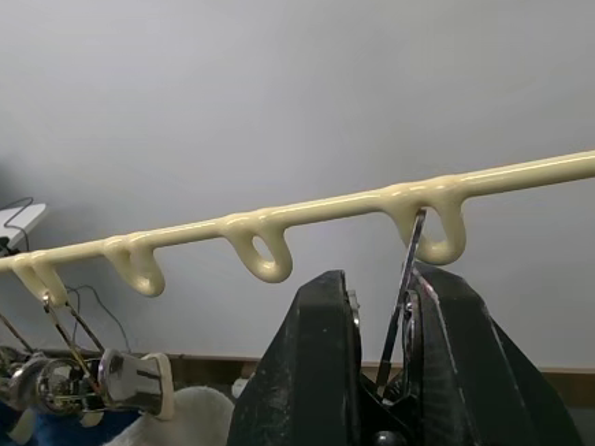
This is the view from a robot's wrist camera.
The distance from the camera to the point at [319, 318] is 7.7 centimetres.
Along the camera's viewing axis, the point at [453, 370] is 6.8 centimetres out.
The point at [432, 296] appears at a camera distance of 8.1 centimetres.
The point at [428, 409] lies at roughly 7.7 centimetres from the camera.
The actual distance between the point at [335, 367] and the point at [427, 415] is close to 1.9 centimetres.
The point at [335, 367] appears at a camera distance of 6.9 centimetres.
